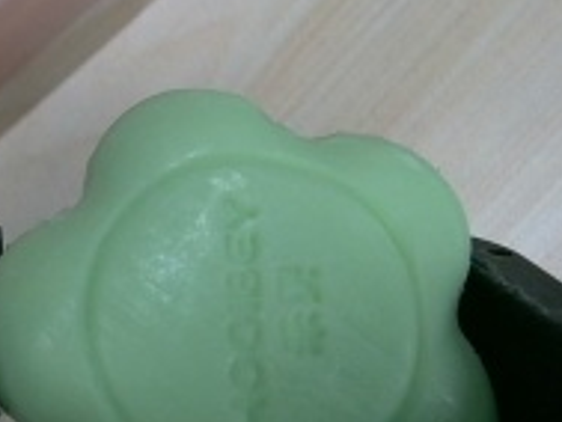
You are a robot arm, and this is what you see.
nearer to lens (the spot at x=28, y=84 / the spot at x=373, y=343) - The spot at x=373, y=343
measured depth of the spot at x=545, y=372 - 8cm
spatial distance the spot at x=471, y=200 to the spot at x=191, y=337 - 12cm
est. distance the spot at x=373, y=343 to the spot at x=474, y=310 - 2cm
